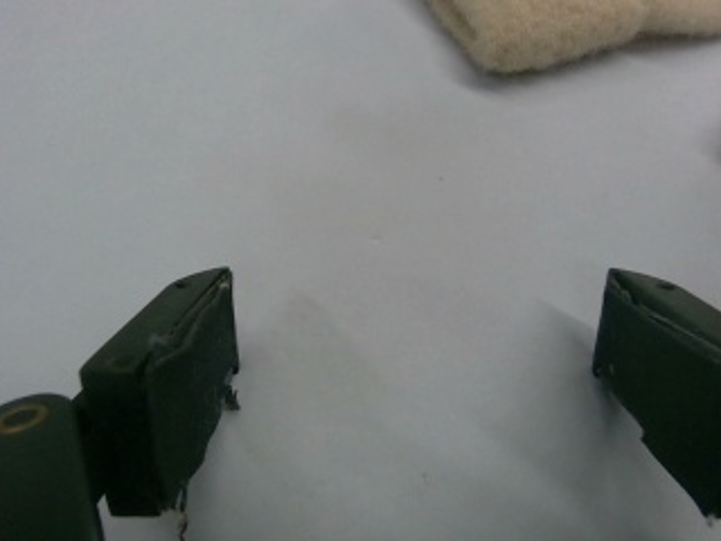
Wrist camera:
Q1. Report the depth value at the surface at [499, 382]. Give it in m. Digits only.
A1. 0.10

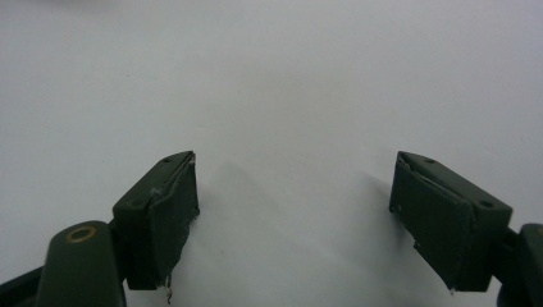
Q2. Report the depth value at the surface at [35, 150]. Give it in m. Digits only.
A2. 0.12

